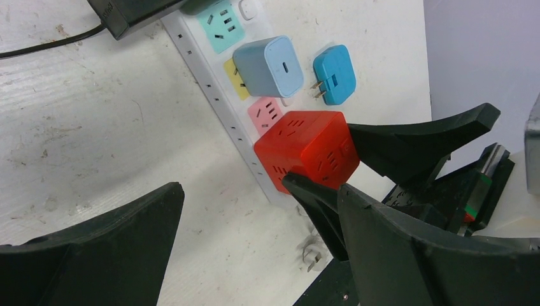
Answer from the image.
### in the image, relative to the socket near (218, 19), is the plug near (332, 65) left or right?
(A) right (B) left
A

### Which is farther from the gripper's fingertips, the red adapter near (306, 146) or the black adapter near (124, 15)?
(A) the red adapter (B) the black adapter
B

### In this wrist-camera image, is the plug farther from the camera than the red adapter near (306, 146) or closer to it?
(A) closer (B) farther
B

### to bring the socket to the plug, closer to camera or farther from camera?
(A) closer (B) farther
B

